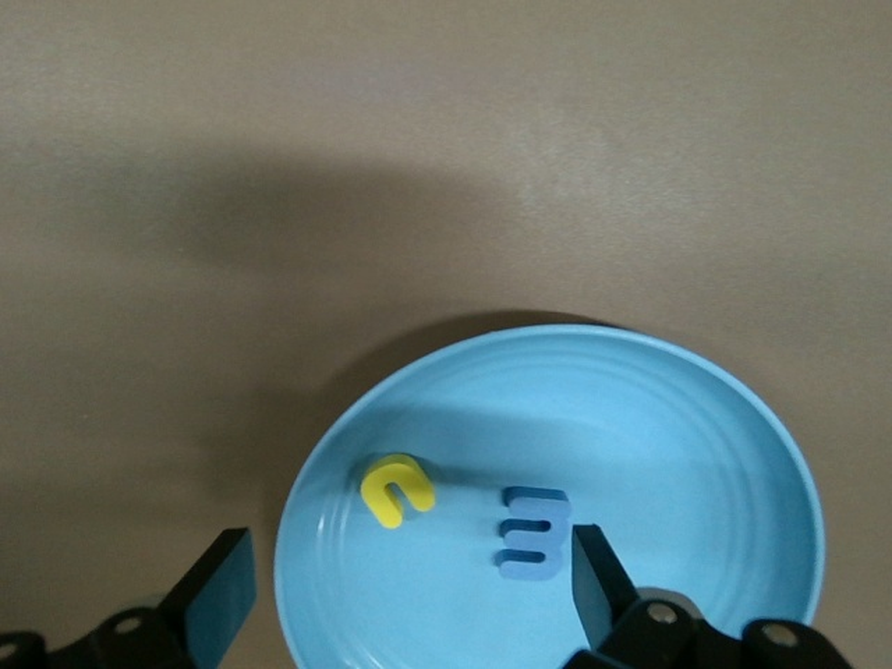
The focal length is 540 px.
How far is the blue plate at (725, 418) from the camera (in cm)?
18.4
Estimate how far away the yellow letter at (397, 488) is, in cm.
20.1
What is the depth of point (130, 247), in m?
0.185
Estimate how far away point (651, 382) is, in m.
0.190
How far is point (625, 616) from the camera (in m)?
0.105
